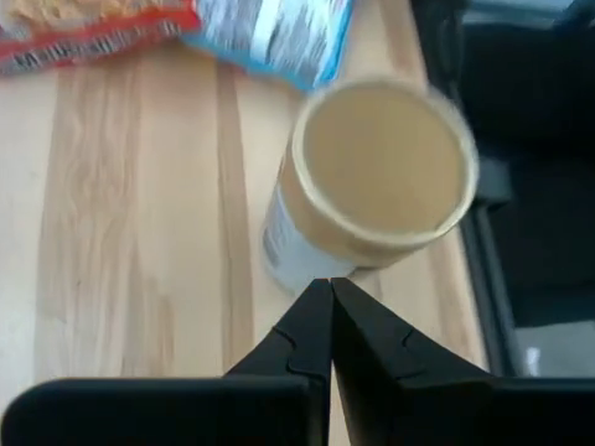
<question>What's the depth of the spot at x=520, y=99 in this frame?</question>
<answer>The distance from the camera to the spot at x=520, y=99 is 28.9 centimeters.</answer>
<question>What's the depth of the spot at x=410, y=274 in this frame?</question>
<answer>The distance from the camera to the spot at x=410, y=274 is 23.2 centimeters.</answer>
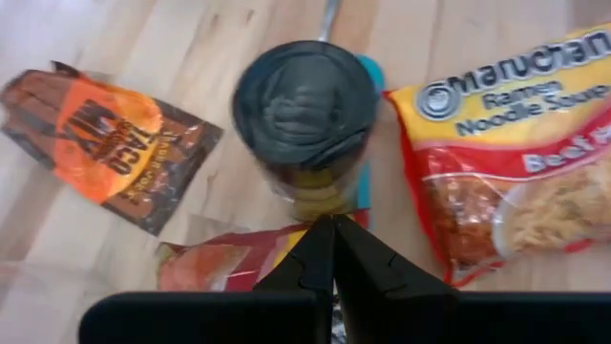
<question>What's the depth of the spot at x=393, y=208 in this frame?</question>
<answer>The distance from the camera to the spot at x=393, y=208 is 18.6 centimeters.</answer>
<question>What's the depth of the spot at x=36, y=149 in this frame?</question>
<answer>The distance from the camera to the spot at x=36, y=149 is 19.3 centimeters.</answer>
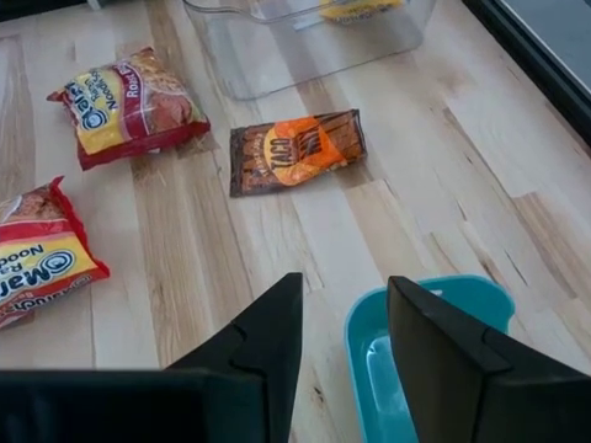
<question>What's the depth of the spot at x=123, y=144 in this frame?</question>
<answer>The distance from the camera to the spot at x=123, y=144 is 35.1 centimeters.</answer>
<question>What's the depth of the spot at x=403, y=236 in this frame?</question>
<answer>The distance from the camera to the spot at x=403, y=236 is 32.3 centimeters.</answer>
